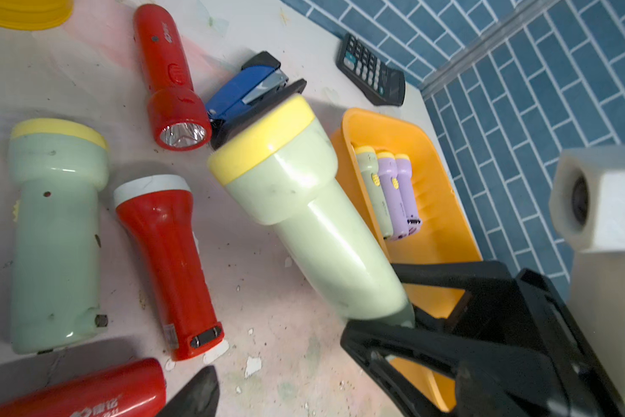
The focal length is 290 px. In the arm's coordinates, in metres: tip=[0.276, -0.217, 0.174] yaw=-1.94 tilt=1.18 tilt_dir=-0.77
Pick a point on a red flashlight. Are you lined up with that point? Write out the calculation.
Red flashlight: at (168, 267)
Going straight down, the gripper lands at: (174, 381)
Error right in the picture ≈ -0.030 m
Error up in the picture ≈ 0.060 m
Picture right, in the arm's axes = (cos(yaw), sin(yaw)) = (cos(-1.94), sin(-1.94)) = (-0.361, -0.933)
Picture up, in the arm's axes = (-sin(yaw), cos(yaw)) = (0.933, -0.361)
Move = error right · picture right + error up · picture up = -0.030 · (-0.361, -0.933) + 0.060 · (0.933, -0.361) = (0.067, 0.006) m
New position = tip + move = (0.276, -0.217) + (0.067, 0.006) = (0.343, -0.211) m
Length of the move = √(0.067² + 0.006²) = 0.067 m
Lined up (within 0.02 m)? 0.067 ≥ 0.02, so no
